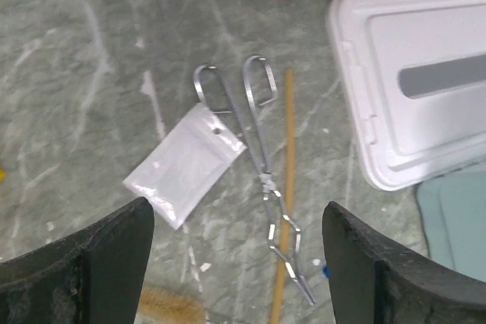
Question: Which side of the lid at (426,41) is the midpoint between the white packet at (190,159) and the lid at (426,41), left or right?
Options: right | left
Answer: left

Question: From the viewpoint of someone standing in front of the camera but facing toward the lens, on which side, right or left, does the lid at (426,41) sit relative to the white packet at (190,159)?
Options: right | left
Answer: left

Question: If the items were numbered upward starting from the bottom of the picture, which of the lid at (426,41) or the white packet at (190,159) gets the smaller number?
Options: the white packet | the lid
Answer: the white packet

